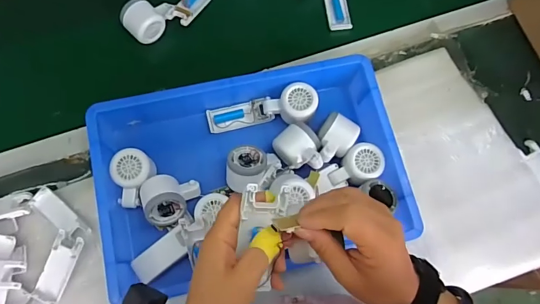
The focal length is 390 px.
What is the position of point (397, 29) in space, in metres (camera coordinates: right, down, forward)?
(0.228, -0.219, 0.713)

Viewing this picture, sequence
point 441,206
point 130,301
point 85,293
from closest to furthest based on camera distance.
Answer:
point 130,301, point 85,293, point 441,206

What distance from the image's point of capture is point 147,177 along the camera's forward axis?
0.564 meters

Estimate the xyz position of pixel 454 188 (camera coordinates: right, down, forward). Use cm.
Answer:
(30.0, 5.9, 64.4)

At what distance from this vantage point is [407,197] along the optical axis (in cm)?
55.8

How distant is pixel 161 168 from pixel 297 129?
0.226m

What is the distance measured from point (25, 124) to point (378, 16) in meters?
0.653

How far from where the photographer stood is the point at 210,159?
62.8cm

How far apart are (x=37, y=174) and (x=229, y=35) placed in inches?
17.39

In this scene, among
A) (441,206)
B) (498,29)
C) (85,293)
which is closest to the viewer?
(85,293)

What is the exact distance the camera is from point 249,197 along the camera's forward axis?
0.323 m

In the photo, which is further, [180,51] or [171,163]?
[180,51]

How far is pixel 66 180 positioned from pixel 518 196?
2.381 feet

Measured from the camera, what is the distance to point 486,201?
644 millimetres

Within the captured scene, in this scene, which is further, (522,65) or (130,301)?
(522,65)

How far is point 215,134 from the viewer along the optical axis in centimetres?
63.0

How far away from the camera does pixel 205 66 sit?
2.688 feet

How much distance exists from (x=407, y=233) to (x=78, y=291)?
0.485 m

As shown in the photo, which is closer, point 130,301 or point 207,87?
point 130,301

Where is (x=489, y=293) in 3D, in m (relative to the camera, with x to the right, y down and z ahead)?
(0.744, 0.480, 1.334)

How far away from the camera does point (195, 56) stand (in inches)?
31.77

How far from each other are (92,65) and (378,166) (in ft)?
1.780

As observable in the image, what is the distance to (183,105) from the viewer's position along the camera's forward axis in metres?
0.626
